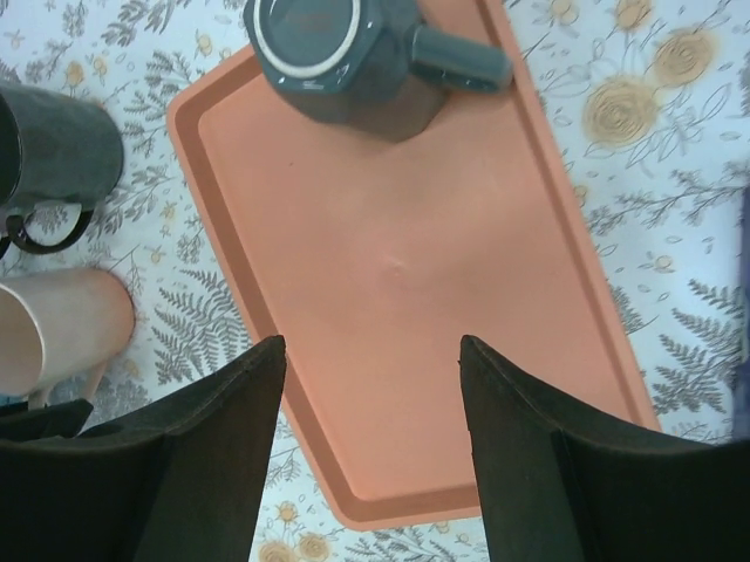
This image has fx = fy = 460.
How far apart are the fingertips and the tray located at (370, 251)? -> The tray located at (370, 251) is 16.9 cm away.
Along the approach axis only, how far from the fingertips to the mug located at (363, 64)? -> About 10.5 cm.
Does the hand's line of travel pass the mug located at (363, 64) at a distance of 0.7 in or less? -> no
